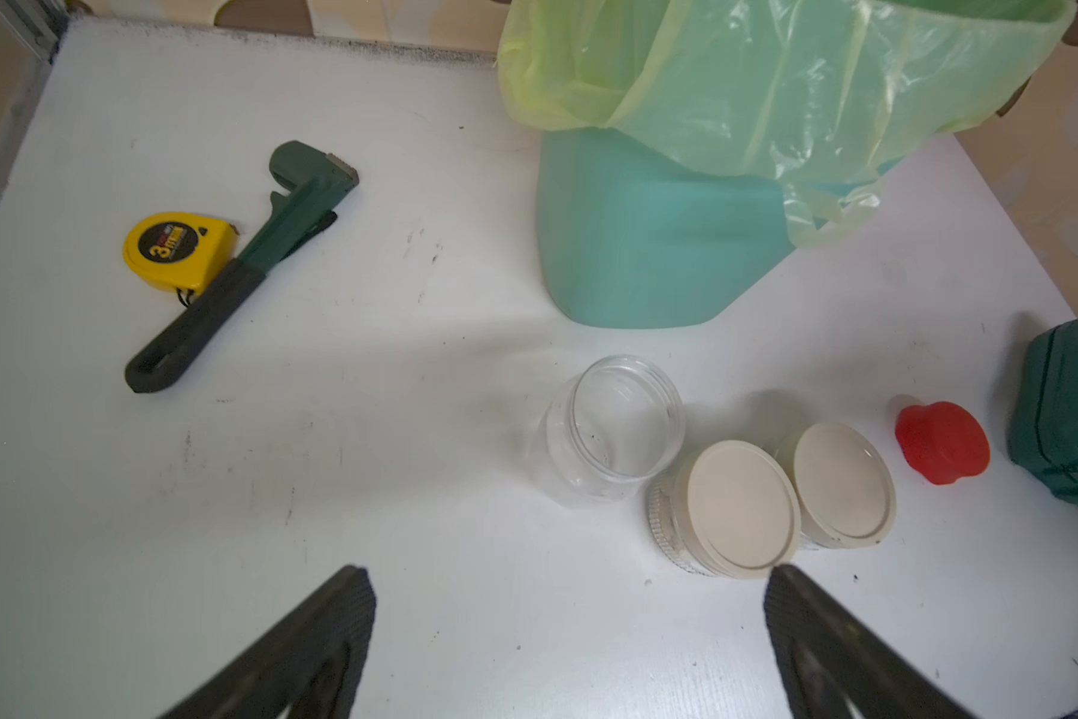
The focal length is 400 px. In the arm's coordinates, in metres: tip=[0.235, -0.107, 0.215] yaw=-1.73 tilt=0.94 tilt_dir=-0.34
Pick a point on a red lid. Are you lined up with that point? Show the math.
Red lid: at (942, 441)
Spot straight below the gripper: (501, 571)
Error right in the image: about 0.381 m
Error up in the image: about 0.095 m
Image right, in the arm's axes = (cos(yaw), sin(yaw)) = (cos(-1.73), sin(-1.73)) = (-0.159, -0.987)
Image up, in the arm's axes = (-sin(yaw), cos(yaw)) = (0.987, -0.159)
Move = error right * image right + error up * image up = 0.381 * (-0.159, -0.987) + 0.095 * (0.987, -0.159) = (0.033, -0.391) m
New position = tip + move = (0.235, -0.107) + (0.033, -0.391) = (0.268, -0.498) m
Length of the move = sqrt(0.033^2 + (-0.391)^2) = 0.392 m
Lined up (within 0.02 m)? 0.392 >= 0.02, so no
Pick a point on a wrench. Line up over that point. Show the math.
Wrench: at (246, 262)
Spot straight below the gripper: (501, 571)
Error right in the image: about -0.210 m
Error up in the image: about 0.201 m
Image right, in the arm's axes = (cos(yaw), sin(yaw)) = (cos(-1.73), sin(-1.73)) = (-0.159, -0.987)
Image up, in the arm's axes = (-sin(yaw), cos(yaw)) = (0.987, -0.159)
Move = error right * image right + error up * image up = -0.210 * (-0.159, -0.987) + 0.201 * (0.987, -0.159) = (0.232, 0.175) m
New position = tip + move = (0.235, -0.107) + (0.232, 0.175) = (0.467, 0.068) m
Length of the move = sqrt(0.232^2 + 0.175^2) = 0.291 m
Lined up already (within 0.02 m)? 0.291 >= 0.02, so no
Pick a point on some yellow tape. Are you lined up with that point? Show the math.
Yellow tape: at (177, 250)
Spot straight below the gripper: (501, 571)
Error right in the image: about -0.249 m
Error up in the image: about 0.198 m
Image right, in the arm's axes = (cos(yaw), sin(yaw)) = (cos(-1.73), sin(-1.73)) = (-0.159, -0.987)
Image up, in the arm's axes = (-sin(yaw), cos(yaw)) = (0.987, -0.159)
Move = error right * image right + error up * image up = -0.249 * (-0.159, -0.987) + 0.198 * (0.987, -0.159) = (0.235, 0.214) m
New position = tip + move = (0.235, -0.107) + (0.235, 0.214) = (0.470, 0.107) m
Length of the move = sqrt(0.235^2 + 0.214^2) = 0.318 m
Lined up (within 0.02 m)? 0.318 >= 0.02, so no
